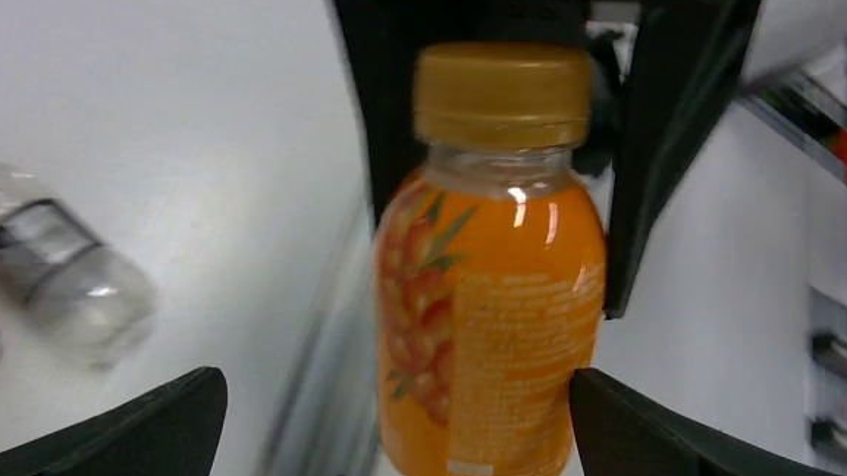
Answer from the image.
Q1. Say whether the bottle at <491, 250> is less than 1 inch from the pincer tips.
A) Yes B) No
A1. B

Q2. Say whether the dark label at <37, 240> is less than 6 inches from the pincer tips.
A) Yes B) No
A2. B

